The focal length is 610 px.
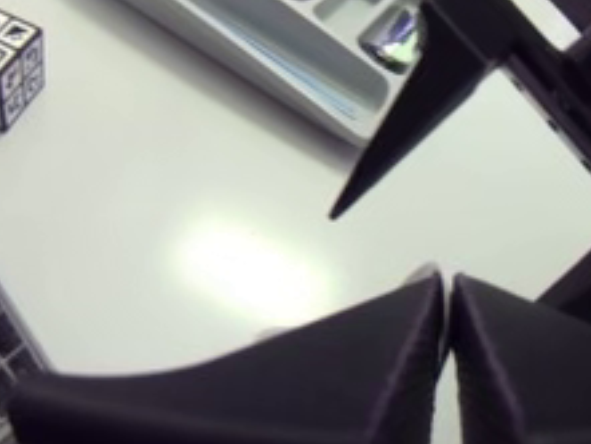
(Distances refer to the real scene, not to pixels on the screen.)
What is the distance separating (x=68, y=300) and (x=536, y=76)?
318mm

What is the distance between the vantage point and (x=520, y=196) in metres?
0.540

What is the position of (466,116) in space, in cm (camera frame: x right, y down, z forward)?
(17.1, -10.6, 58.4)

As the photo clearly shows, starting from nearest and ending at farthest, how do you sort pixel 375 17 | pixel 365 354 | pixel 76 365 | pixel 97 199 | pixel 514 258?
pixel 365 354, pixel 76 365, pixel 97 199, pixel 514 258, pixel 375 17

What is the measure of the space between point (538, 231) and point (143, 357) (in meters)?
0.358

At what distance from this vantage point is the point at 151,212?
0.435m

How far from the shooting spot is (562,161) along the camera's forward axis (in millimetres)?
587

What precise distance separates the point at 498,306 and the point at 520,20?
0.470ft

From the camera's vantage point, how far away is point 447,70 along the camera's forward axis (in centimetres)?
19.7

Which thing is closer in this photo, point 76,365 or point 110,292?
point 76,365

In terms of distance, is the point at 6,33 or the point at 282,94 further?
the point at 282,94

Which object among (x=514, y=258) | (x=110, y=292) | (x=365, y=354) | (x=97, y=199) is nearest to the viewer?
(x=365, y=354)

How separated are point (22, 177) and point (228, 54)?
20.7cm

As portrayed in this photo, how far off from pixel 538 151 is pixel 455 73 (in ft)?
1.433

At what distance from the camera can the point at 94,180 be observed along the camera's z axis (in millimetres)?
436

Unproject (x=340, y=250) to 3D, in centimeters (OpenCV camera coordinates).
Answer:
(3.4, 2.1, 46.0)

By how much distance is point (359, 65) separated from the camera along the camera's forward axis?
538 mm

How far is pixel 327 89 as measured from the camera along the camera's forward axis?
550 mm

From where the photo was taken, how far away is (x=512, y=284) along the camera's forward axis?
48.0 cm

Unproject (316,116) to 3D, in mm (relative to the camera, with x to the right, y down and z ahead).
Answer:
(17, -86, 490)

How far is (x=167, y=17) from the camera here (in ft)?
1.709

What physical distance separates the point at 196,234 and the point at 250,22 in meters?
0.238

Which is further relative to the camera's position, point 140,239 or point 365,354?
point 140,239
